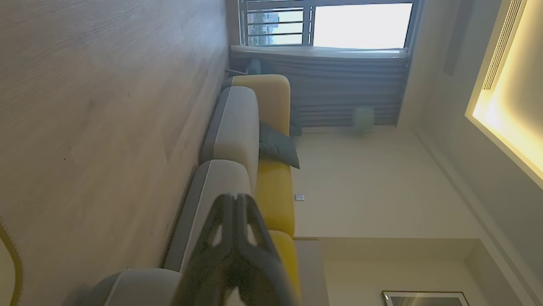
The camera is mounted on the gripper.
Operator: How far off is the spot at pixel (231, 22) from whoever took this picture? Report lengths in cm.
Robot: Somewhere near 392.7cm.
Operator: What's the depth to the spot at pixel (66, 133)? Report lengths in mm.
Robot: Maybe 757mm.
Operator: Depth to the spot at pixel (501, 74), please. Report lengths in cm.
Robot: The spot at pixel (501, 74) sits about 365.4cm away.
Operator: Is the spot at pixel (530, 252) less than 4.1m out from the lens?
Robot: yes
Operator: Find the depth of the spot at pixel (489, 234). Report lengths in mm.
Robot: Roughly 3289mm from the viewpoint.
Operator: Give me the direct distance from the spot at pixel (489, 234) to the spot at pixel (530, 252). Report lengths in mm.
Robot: roughly 357mm
